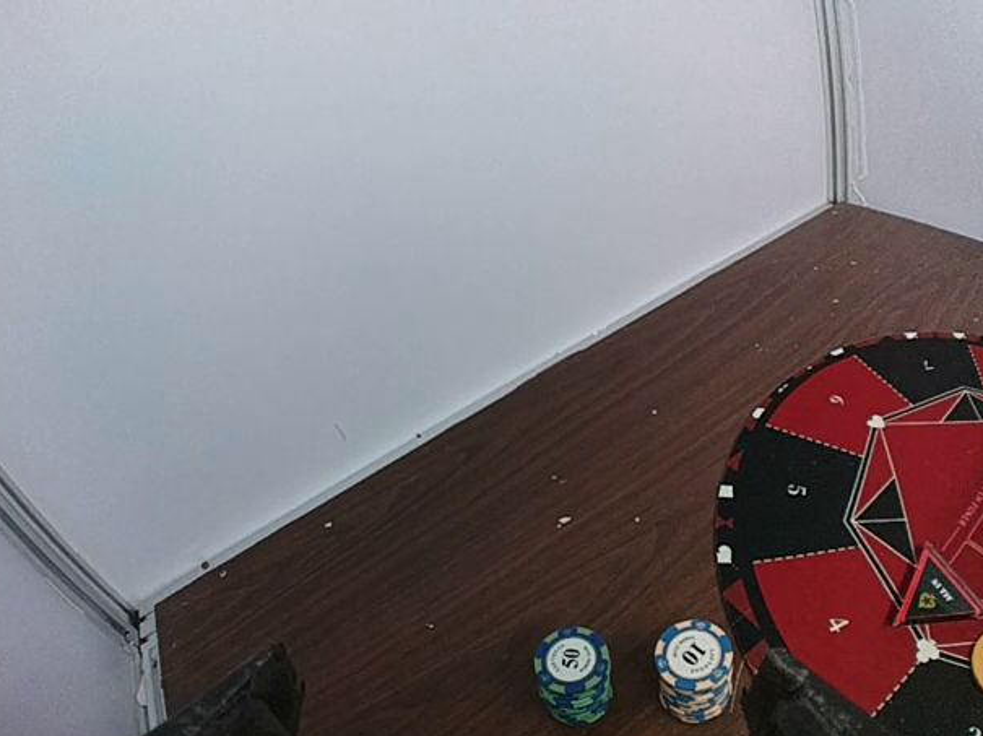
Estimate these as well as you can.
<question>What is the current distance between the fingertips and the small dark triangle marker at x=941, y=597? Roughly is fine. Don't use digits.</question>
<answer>thirty-two centimetres</answer>
